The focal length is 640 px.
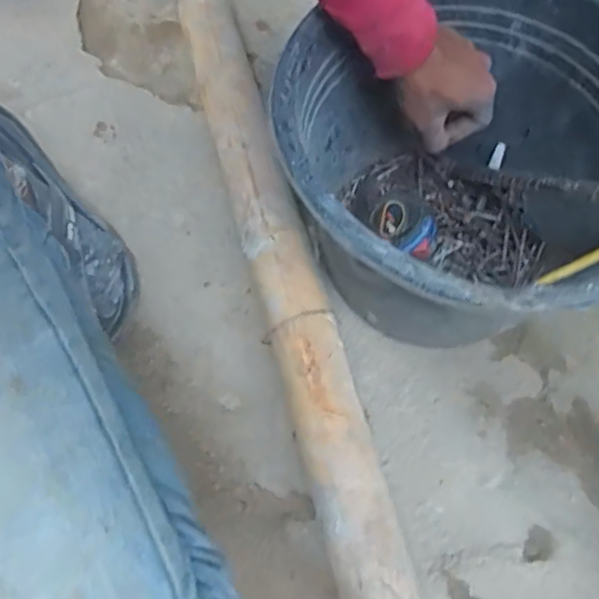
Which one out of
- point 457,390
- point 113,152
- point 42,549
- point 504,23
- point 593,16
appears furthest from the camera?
point 113,152

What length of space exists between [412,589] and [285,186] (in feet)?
1.164

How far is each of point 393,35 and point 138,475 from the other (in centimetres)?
33.7

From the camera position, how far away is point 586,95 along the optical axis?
20.71 inches

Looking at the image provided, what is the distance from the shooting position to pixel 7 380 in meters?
0.327

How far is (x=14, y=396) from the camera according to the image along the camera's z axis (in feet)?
1.061

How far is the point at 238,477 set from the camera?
0.578m

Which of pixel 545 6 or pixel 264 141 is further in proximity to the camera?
pixel 264 141

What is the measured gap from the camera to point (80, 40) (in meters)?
0.778

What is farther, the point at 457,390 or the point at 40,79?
the point at 40,79

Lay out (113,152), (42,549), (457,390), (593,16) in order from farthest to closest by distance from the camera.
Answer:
1. (113,152)
2. (457,390)
3. (593,16)
4. (42,549)

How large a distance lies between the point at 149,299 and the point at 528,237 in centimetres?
37.8

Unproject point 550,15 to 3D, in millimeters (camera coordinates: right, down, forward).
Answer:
(205, -235, 506)

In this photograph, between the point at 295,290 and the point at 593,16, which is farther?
the point at 295,290

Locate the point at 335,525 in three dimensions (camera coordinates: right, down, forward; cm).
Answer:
(2.6, 16.7, 49.9)

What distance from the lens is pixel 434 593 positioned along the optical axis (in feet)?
1.786

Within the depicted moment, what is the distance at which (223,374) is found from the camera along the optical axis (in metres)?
0.614

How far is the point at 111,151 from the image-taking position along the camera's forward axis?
2.309ft

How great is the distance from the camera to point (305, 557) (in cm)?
55.8

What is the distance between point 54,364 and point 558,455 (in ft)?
1.466

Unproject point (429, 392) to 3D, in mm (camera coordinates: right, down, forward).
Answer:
(120, 84, 608)

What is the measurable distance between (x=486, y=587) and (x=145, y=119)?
577 millimetres

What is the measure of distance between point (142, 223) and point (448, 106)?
337 mm
